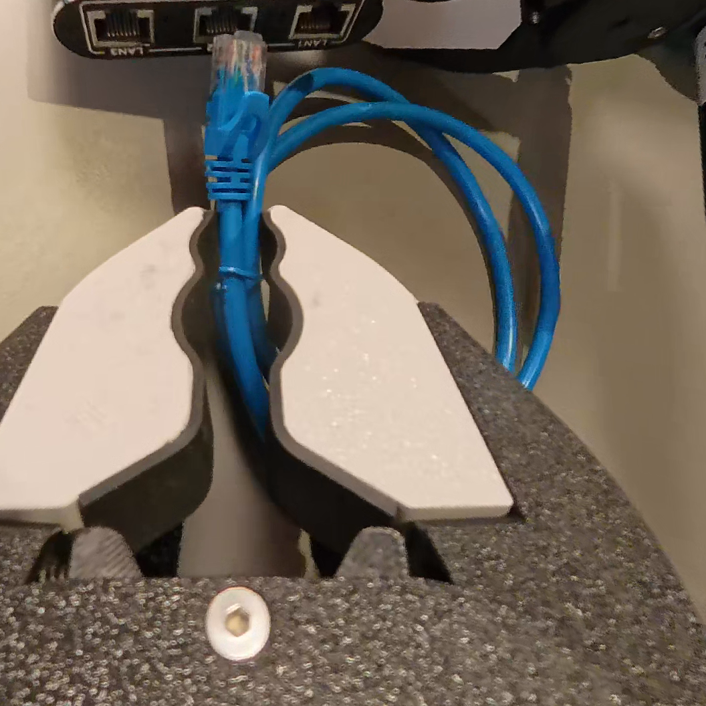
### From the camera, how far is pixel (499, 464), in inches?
3.0

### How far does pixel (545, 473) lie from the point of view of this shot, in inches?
3.1

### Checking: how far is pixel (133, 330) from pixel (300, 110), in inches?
4.4

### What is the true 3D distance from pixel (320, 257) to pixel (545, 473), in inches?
2.1

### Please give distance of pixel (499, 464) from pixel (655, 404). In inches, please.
9.0

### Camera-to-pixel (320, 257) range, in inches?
4.2

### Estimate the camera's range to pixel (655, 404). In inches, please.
10.9

